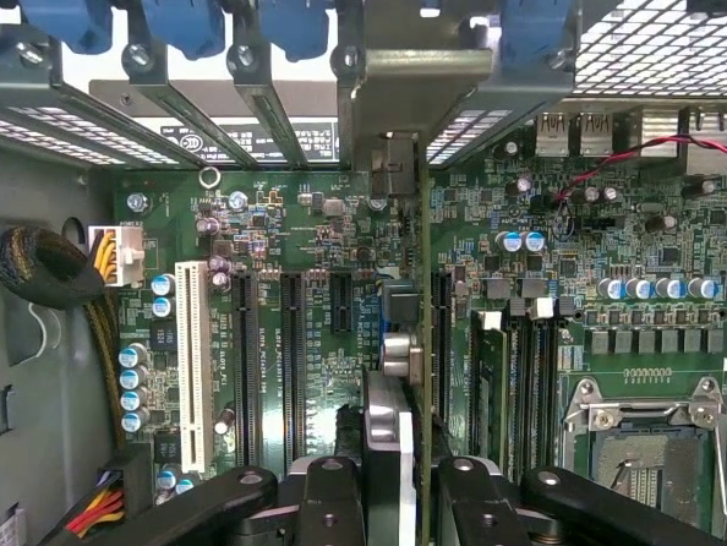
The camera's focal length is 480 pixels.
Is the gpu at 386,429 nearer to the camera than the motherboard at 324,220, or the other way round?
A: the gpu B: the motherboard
A
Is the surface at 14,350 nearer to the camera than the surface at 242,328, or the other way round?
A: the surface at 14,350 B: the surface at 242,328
A
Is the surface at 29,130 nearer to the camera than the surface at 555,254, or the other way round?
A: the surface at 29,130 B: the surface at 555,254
A
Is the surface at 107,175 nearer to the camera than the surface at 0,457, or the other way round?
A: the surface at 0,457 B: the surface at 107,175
A
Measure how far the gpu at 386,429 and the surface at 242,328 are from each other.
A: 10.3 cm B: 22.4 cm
A
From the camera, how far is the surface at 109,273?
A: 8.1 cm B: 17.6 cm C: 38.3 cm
B
